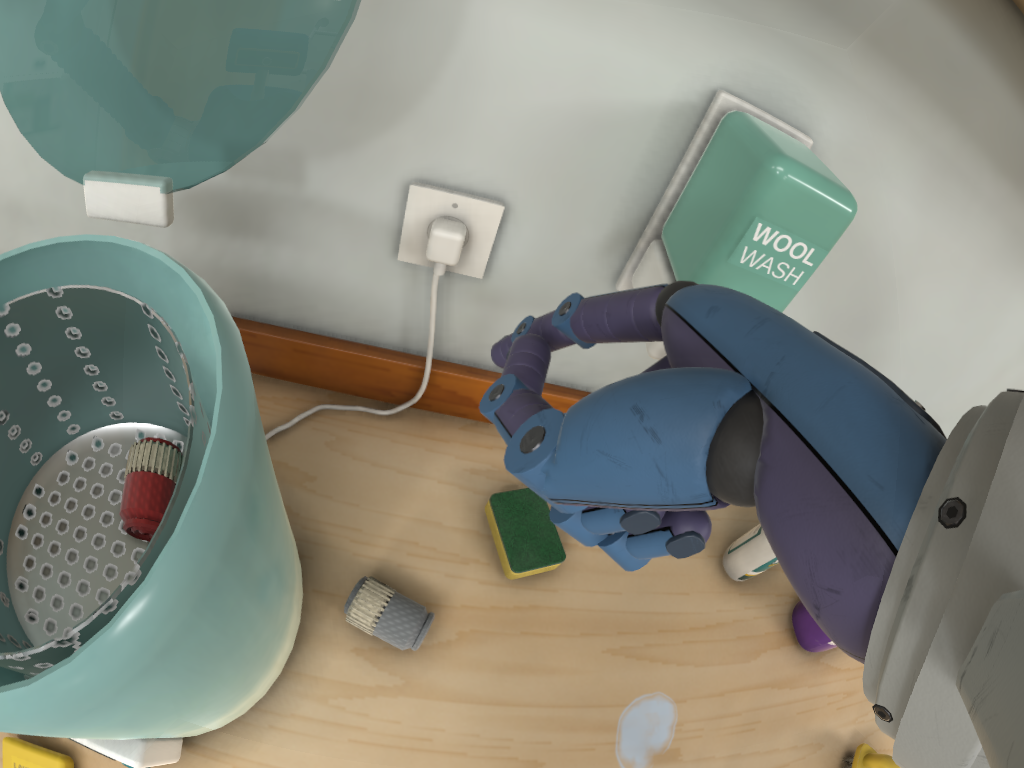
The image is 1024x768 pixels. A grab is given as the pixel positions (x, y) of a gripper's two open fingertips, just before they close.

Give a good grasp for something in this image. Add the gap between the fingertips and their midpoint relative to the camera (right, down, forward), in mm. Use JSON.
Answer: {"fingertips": [[370, 647], [404, 589]], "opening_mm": 69, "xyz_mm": [-120, 226, 433]}

